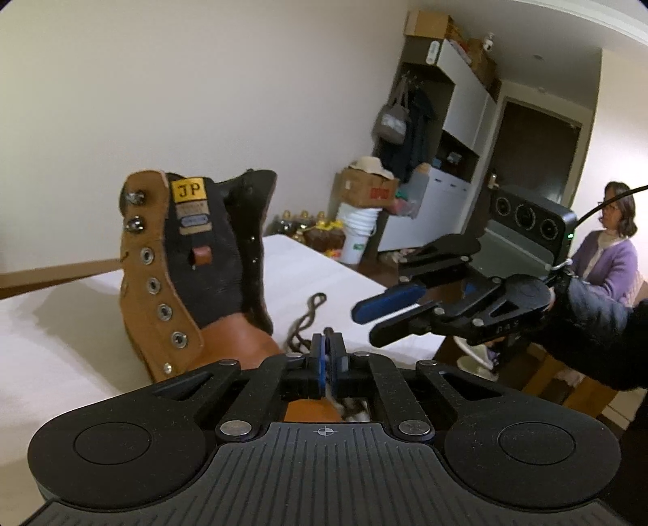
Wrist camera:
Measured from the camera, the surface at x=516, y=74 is 85 inches away.
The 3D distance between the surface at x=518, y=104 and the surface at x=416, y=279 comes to 141 inches.
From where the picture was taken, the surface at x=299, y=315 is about 16 inches away.
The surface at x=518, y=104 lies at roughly 99 inches from the camera.
